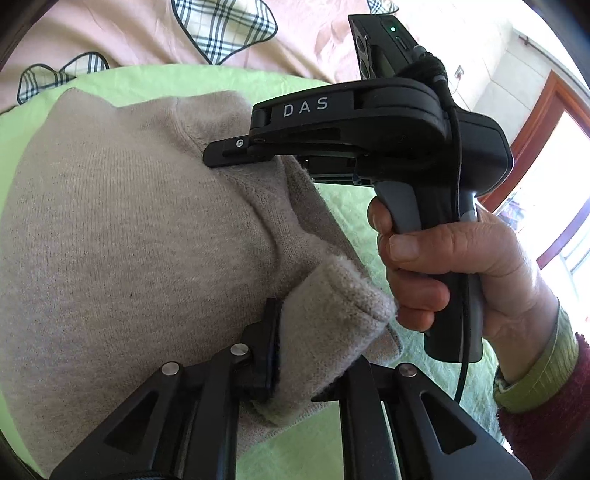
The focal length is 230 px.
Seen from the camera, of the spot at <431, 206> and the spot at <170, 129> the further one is the spot at <170, 129>.
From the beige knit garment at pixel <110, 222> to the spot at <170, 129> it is 9.0 cm.
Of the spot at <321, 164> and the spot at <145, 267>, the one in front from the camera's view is the spot at <145, 267>.
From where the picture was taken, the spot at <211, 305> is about 10.4 cm away.
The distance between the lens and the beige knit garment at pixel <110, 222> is 8.8 cm.
